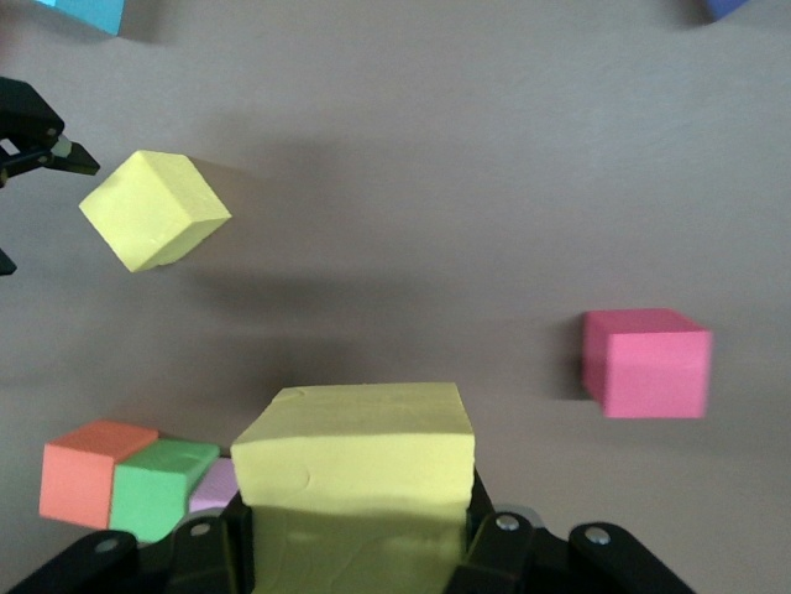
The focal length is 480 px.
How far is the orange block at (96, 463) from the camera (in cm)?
38.4
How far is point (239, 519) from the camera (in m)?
0.119
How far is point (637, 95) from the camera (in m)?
0.324
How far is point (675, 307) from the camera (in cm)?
35.2
